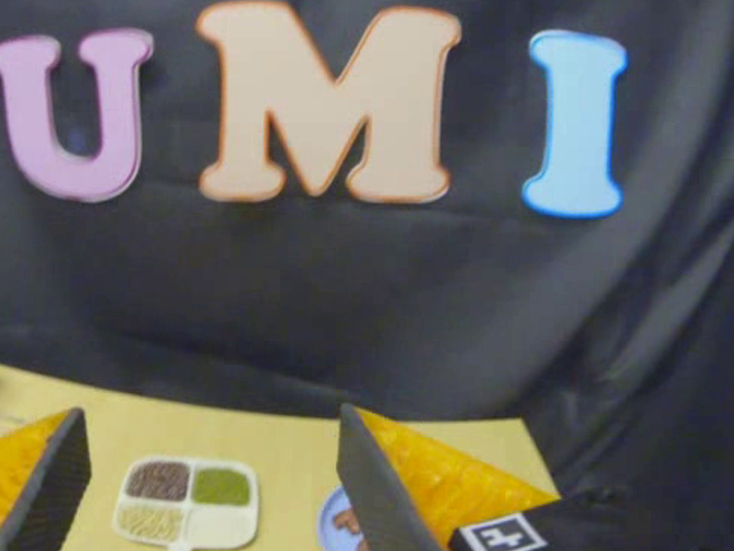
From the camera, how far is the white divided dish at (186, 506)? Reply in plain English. Roughly 45.1 cm from the viewpoint.
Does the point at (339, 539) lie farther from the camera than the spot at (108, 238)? no
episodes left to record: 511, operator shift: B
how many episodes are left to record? 511 episodes
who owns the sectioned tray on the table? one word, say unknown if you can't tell Unknown
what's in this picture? A gripper with orange and black fingers is over a pale yellow table holding a divided tray of grain-like contents and a round blue plate, with big colored letters on a black cloth behind.
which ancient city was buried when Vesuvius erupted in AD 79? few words Pompeii, along with Herculaneum
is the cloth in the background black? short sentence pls Yes, the background cloth is black.
